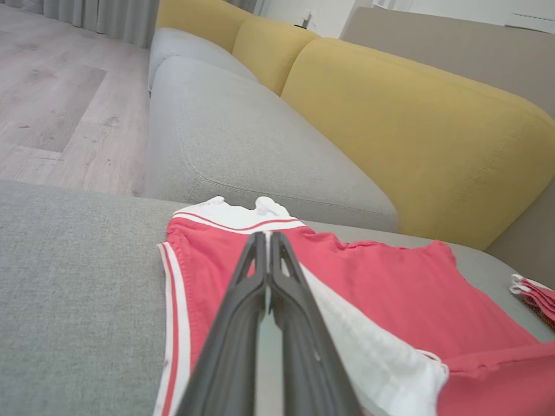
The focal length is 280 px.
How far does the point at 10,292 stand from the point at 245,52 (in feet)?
7.290

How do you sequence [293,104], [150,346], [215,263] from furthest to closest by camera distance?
[293,104] > [215,263] > [150,346]

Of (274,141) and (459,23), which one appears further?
(459,23)

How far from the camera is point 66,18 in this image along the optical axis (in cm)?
257.3

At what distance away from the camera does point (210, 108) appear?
706 mm

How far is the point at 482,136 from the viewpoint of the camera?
0.632m

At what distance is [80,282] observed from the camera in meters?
0.180

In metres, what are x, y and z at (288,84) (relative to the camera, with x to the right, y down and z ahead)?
(0.052, -0.629, 1.458)

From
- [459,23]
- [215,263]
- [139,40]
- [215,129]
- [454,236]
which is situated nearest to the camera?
[215,263]

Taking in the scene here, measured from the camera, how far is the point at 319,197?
1.860ft

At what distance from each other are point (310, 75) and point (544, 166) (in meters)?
0.930

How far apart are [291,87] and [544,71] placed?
3.164 ft

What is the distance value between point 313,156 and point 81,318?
1.940ft

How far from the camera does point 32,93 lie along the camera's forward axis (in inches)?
45.84

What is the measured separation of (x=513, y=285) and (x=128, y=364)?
594mm

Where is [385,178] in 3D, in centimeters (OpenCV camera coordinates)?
(31.0, -8.4, 82.2)

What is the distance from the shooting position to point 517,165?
0.625m

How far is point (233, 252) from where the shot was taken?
0.250 metres

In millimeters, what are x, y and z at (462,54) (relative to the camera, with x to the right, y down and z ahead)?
(643, -536, 995)

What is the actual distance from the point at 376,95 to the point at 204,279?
2.937 feet

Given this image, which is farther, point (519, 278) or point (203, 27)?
point (203, 27)

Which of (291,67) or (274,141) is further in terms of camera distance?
(291,67)

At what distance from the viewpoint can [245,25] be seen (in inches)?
87.08
